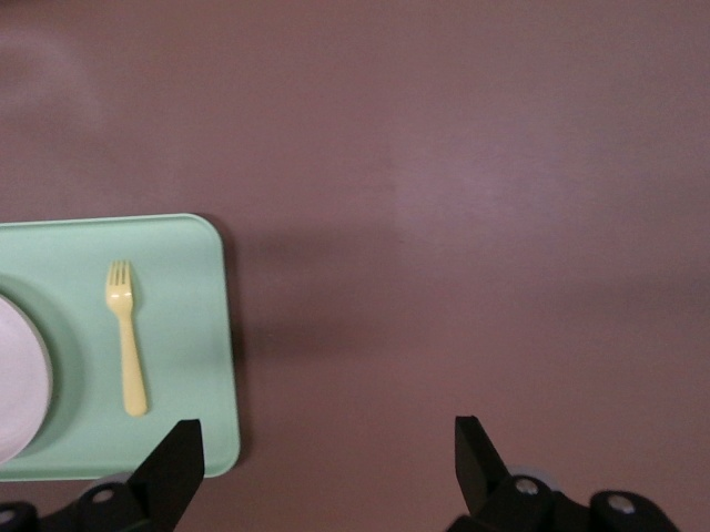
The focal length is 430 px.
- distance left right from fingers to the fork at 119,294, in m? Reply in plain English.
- To be in line with the fork at 119,294, the fingertips should slide 0.220 m left.
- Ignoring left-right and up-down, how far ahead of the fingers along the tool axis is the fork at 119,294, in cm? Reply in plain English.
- The remaining forward travel before the fingers are even with the fork at 119,294 is 25.7 cm.
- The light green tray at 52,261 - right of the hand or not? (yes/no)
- no
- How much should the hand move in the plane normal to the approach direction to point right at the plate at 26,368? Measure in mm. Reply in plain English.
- Aligning the claw with the plate at 26,368 in the gripper's own frame takes 321 mm left and 72 mm down.
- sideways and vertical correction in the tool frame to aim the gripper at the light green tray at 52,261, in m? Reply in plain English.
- In the gripper's frame, pointing the fingers straight at the light green tray at 52,261 calls for a shift of 0.288 m left and 0.036 m up.
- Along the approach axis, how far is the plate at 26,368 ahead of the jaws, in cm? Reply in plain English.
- The plate at 26,368 lies ahead of the gripper tips, along the gripper axis, by 26.1 cm.
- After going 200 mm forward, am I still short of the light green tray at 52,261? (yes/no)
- yes
